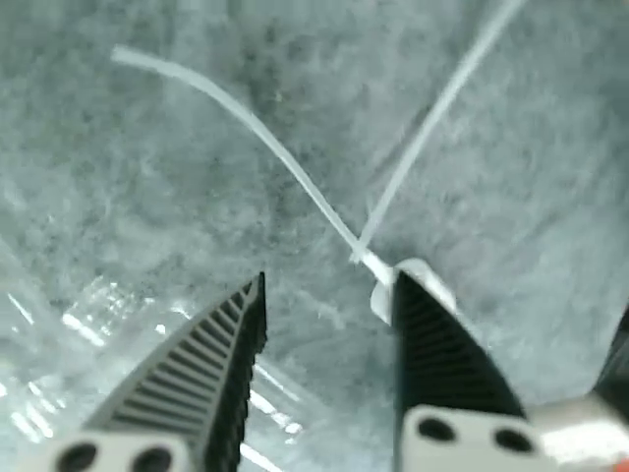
Which one is farther, camera-wise: the point at (261, 260) or the point at (92, 88)? Format: JSON
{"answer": "point at (261, 260)"}
Find the real distance, not the image one, between the point at (92, 88) and the point at (394, 194). Measure in centimeters. Format: JSON
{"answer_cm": 9.3}
Could you work out the distance between the point at (622, 62) and the point at (261, 260)? Measure in centimeters. Format: JSON
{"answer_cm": 12.1}
